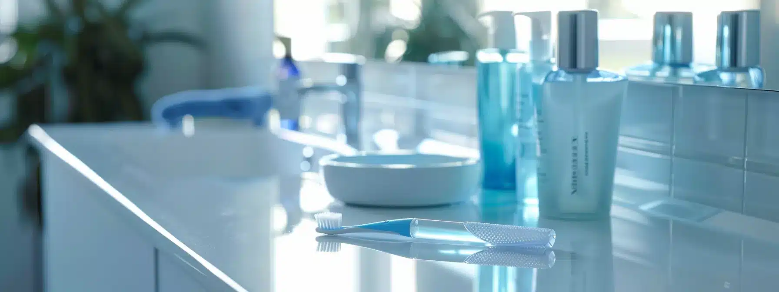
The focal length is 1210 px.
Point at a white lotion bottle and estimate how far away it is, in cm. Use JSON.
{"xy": [578, 124], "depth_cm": 98.0}
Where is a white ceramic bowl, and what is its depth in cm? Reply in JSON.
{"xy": [400, 178], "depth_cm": 105.9}
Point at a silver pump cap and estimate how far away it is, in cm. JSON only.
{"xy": [577, 41], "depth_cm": 98.0}
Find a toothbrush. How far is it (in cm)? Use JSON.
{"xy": [442, 231], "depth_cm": 91.5}
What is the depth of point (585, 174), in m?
0.99
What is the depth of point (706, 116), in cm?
103.6
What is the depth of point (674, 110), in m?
1.07
